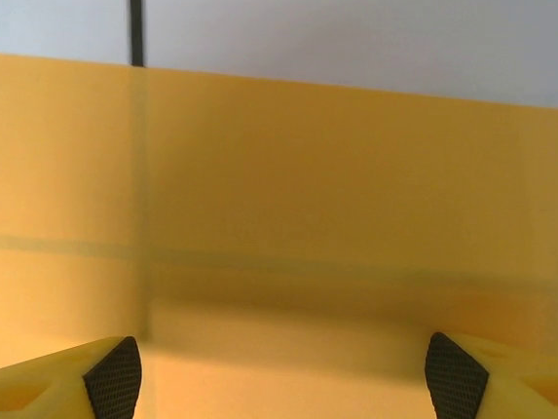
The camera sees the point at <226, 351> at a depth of 101 mm.
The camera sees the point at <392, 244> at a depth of 90 mm.
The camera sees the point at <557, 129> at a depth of 81 mm.
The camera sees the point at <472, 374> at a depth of 72 mm.
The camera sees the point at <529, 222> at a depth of 85 mm.
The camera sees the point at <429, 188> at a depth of 87 mm.
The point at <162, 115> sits 91 mm from the camera.
